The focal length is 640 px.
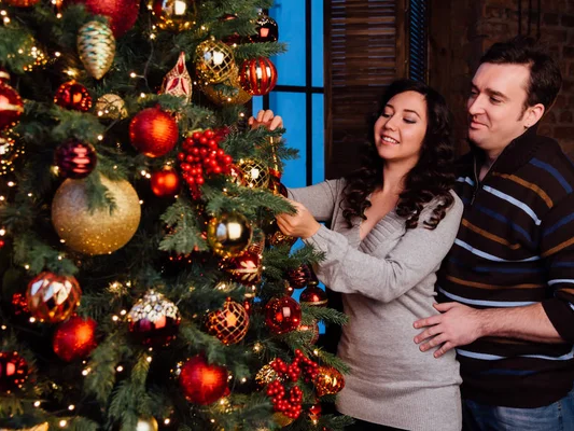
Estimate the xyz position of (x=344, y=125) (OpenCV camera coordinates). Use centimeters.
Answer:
(25, -39, 278)

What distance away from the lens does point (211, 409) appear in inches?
45.1

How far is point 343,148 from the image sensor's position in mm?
2780

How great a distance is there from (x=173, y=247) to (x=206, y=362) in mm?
198

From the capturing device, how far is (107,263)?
1125mm

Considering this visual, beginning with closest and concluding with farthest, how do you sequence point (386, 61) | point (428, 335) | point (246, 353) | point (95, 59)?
point (95, 59)
point (246, 353)
point (428, 335)
point (386, 61)

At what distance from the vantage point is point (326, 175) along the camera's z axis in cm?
278

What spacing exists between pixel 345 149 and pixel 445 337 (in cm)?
133

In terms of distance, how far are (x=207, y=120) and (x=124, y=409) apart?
54cm

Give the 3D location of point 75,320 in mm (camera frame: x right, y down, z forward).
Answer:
(-335, 167, 1012)

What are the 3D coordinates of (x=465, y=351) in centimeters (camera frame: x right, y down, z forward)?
(47, 36, 169)

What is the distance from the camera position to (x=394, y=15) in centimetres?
282

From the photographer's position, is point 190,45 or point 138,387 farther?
point 190,45

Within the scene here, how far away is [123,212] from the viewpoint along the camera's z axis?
969 millimetres

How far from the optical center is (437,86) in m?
3.28

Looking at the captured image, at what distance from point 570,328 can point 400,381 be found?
1.43 ft

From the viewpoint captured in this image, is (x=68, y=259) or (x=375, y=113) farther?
(x=375, y=113)

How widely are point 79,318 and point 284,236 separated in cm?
61

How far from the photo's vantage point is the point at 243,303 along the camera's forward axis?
4.05 ft

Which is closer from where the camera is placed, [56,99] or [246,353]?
[56,99]

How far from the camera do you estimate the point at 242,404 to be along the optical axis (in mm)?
1240

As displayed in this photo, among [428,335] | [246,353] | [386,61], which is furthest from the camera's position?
[386,61]

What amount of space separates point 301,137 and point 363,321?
1528mm
